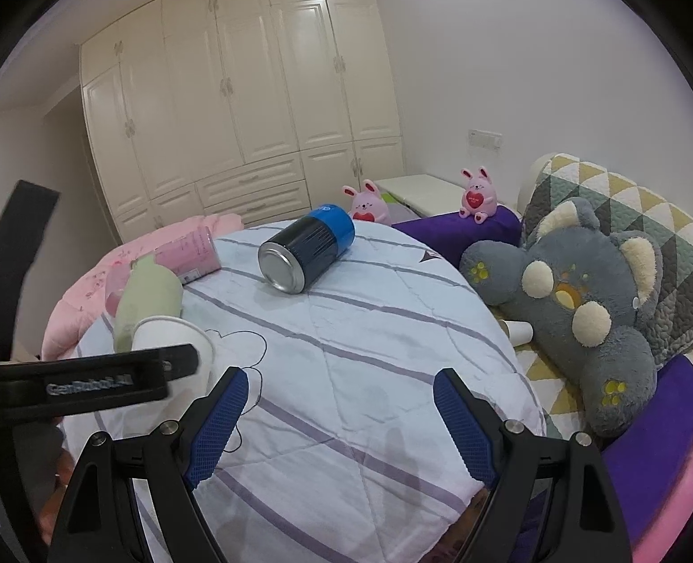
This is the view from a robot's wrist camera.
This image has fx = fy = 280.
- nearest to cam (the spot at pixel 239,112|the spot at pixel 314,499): The spot at pixel 314,499.
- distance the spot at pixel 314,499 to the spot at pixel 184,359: 0.105m.
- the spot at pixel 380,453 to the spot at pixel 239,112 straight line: 2.035m.
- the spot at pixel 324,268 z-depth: 0.302m.
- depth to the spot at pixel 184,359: 0.127m.
